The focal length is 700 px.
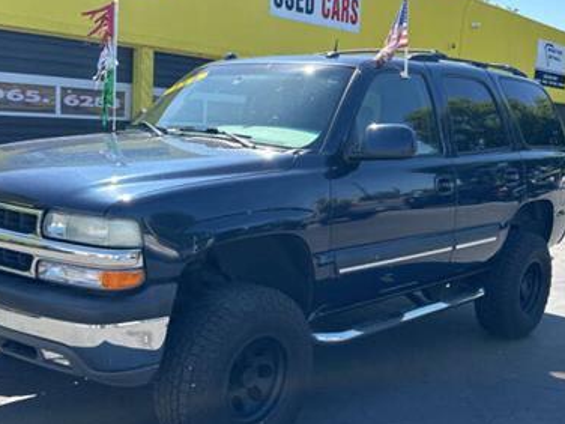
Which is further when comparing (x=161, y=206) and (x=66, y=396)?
(x=66, y=396)

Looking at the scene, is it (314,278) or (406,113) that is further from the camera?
(406,113)

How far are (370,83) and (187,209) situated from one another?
5.25ft

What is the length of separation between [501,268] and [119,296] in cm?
336

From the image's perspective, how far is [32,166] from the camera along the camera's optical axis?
3.22 m

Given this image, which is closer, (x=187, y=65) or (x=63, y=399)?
(x=63, y=399)

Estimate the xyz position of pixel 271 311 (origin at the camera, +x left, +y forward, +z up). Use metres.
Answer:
(0.05, 3.21, -0.46)

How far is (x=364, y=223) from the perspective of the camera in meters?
3.83

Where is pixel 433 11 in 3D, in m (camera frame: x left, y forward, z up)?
(-4.26, 20.10, 5.66)

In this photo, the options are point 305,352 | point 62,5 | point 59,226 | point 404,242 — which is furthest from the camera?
point 62,5

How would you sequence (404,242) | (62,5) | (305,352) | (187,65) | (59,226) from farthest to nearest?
(187,65) > (62,5) > (404,242) > (305,352) > (59,226)

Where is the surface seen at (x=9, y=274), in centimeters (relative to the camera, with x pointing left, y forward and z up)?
(120, 303, -27)

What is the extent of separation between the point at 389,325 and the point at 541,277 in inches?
85.9

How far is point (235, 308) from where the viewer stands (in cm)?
308

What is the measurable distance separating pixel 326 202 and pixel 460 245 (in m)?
1.51

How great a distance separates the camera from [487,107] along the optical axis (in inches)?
205

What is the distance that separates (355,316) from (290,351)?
49.1 inches

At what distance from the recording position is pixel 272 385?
134 inches

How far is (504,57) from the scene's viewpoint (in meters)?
24.2

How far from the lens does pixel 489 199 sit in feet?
16.1

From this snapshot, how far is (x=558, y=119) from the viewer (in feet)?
20.4

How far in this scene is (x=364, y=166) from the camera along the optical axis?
3843mm

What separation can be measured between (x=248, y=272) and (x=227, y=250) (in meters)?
0.26
